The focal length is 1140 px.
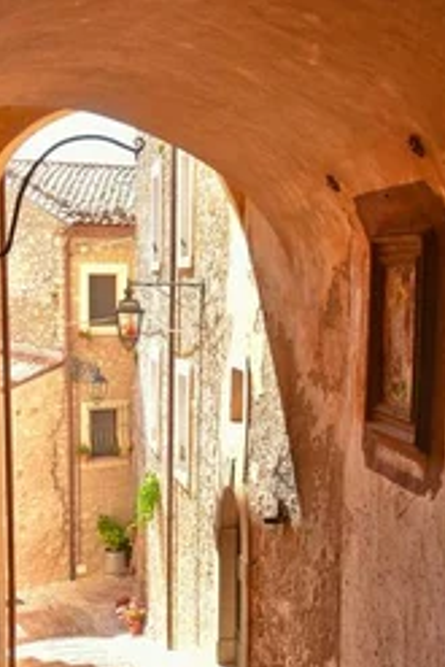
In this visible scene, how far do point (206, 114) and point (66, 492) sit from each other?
1911cm

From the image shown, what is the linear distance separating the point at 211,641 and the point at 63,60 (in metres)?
8.62

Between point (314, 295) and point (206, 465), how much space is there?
6031 mm

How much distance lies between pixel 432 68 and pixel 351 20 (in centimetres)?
42

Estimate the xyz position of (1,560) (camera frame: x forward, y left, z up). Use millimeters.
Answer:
(10468, 2052, -2107)

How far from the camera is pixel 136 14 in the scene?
18.6 ft

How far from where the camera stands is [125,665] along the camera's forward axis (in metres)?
13.7

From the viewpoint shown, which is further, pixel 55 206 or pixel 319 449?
pixel 55 206

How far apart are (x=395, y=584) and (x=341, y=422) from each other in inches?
55.2

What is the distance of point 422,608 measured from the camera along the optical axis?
6.23 metres

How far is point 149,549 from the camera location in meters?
19.8

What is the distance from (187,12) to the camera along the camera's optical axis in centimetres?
562

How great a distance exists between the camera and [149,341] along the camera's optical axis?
1972 centimetres

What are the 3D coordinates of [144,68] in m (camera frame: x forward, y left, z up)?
(6.76, 0.45, 1.51)

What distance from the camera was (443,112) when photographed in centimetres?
543

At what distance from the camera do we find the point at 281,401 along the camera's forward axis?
29.7 ft

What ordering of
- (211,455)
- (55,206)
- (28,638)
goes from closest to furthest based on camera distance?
(211,455) → (28,638) → (55,206)

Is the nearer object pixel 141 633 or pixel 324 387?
pixel 324 387

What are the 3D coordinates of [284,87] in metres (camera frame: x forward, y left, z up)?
(6.35, -0.34, 1.32)

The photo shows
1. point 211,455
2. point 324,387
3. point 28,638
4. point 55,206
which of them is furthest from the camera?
point 55,206

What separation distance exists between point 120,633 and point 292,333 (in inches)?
514

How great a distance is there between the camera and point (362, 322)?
23.7 ft
